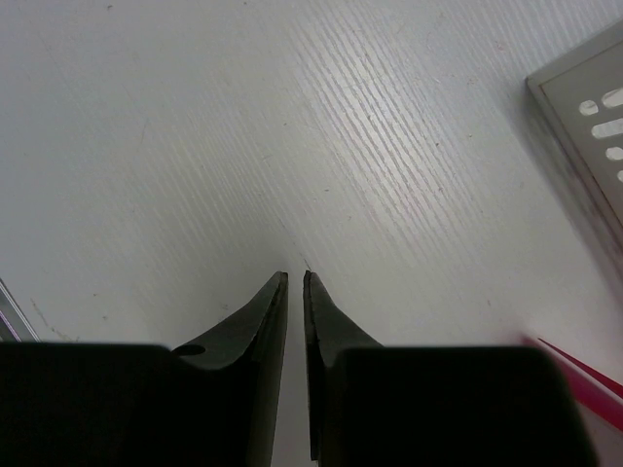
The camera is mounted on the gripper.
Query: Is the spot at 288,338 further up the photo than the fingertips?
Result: no
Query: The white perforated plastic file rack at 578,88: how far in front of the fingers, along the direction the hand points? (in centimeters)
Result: 7.5
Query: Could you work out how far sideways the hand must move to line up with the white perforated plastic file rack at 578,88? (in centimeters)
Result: right by 12.3
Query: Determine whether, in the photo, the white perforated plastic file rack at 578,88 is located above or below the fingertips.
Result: above
